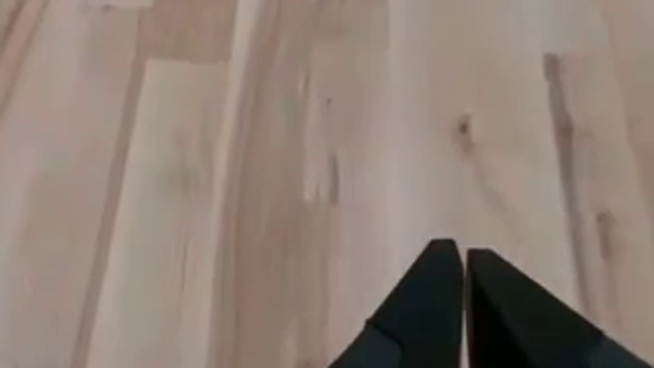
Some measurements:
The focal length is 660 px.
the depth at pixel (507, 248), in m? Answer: 0.323
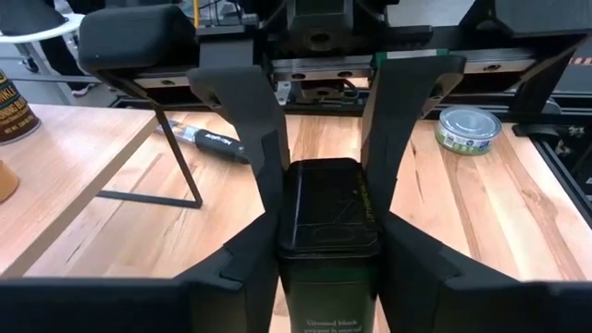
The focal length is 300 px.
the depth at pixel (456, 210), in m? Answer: 0.376
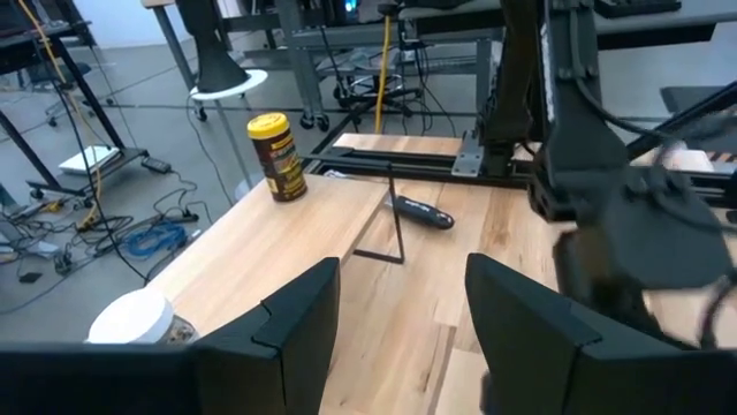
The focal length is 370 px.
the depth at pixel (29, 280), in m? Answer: 1.876
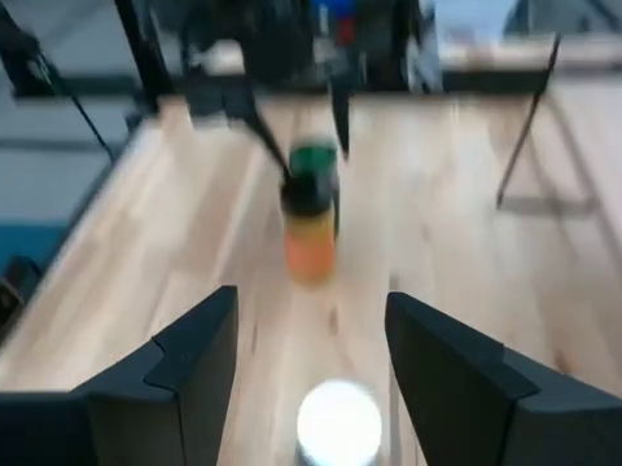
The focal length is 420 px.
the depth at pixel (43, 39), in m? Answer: 2.907
